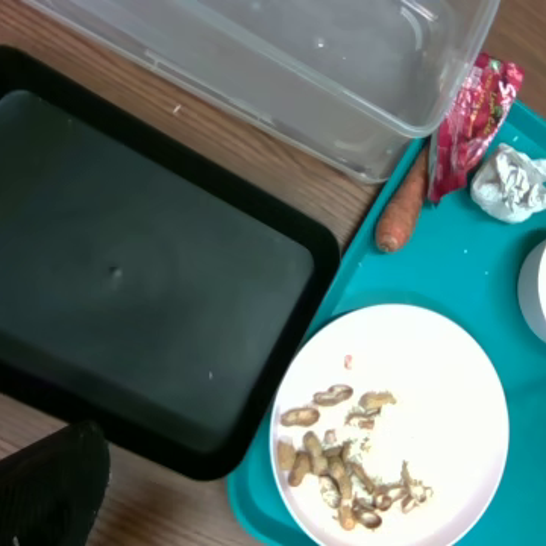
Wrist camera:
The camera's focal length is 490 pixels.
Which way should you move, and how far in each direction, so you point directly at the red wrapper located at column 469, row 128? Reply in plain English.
Go 10.3 cm to the right and 0.2 cm up.
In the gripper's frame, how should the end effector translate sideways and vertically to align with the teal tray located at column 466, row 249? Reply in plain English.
To center the teal tray located at column 466, row 249 on the tool axis, the gripper moves 10.4 cm to the right and 9.3 cm down.
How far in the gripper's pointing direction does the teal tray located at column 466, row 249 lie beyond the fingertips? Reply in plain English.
About 31.4 cm along the axis.
